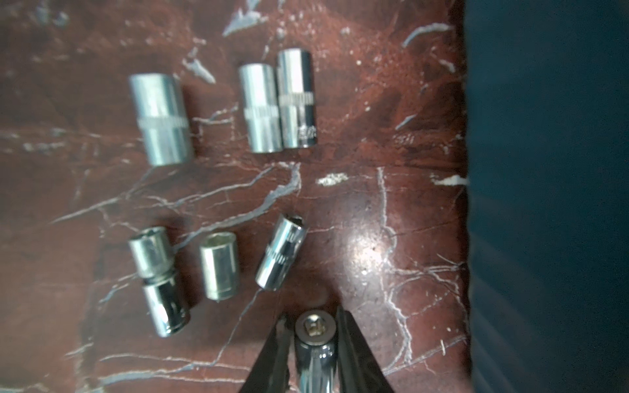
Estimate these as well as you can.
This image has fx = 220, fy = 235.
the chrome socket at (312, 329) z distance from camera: 9 cm
